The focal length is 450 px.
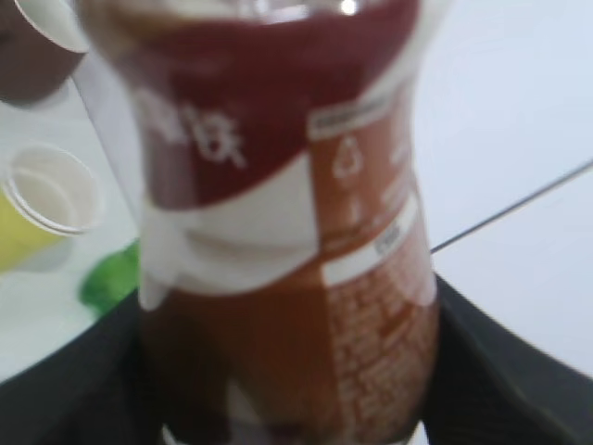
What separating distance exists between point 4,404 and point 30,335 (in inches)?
13.31

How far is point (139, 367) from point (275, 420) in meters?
0.03

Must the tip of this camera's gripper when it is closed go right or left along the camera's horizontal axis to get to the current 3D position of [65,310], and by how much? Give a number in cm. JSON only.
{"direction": "left", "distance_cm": 19.4}

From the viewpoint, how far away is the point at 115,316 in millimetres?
92

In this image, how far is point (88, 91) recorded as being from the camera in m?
0.62

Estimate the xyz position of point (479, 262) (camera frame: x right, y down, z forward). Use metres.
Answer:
(0.180, 0.057, 0.455)

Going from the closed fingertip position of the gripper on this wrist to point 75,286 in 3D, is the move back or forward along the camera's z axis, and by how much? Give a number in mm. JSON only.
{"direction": "forward", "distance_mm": 286}

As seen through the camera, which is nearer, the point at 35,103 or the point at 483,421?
the point at 483,421

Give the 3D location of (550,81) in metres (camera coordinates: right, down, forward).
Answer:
(0.240, -0.119, 0.437)

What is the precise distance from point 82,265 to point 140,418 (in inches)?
14.97

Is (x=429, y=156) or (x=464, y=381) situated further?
(x=429, y=156)

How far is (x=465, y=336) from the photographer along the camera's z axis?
83 millimetres

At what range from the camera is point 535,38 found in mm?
441

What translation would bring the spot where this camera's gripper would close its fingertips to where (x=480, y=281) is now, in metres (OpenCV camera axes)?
(0.182, 0.050, 0.334)

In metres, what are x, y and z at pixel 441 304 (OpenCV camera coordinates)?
(0.029, 0.020, 0.094)

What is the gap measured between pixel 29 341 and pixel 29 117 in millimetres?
291

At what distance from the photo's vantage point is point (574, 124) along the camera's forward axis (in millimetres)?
430

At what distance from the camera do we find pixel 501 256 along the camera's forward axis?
448mm

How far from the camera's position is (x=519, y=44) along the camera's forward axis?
17.55 inches

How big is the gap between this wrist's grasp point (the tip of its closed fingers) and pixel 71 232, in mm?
291

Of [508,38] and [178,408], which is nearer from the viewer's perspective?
[178,408]

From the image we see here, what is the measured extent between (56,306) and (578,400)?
40.3 cm

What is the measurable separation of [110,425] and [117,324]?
0.064ft

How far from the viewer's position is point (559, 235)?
1.410 feet

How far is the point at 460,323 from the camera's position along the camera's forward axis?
8.7 centimetres
